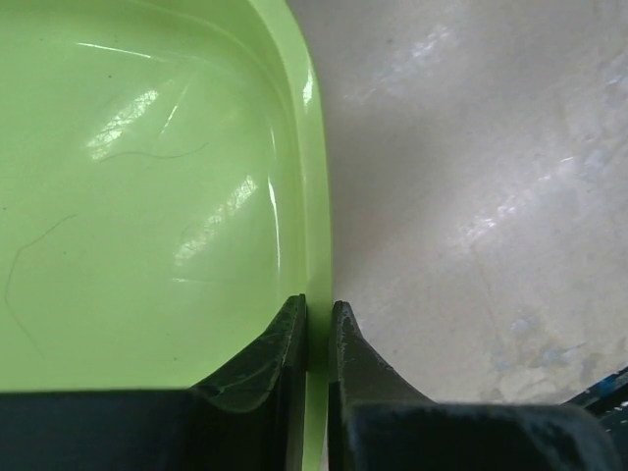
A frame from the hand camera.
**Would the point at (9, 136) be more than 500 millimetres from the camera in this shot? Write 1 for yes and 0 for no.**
0

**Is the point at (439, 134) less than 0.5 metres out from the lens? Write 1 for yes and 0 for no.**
1

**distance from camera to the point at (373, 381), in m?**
Around 0.078 metres.

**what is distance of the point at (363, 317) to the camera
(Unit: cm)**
Around 21.9 centimetres.

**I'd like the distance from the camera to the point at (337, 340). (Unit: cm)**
Around 10.2 centimetres.

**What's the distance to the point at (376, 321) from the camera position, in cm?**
Around 21.9 centimetres.

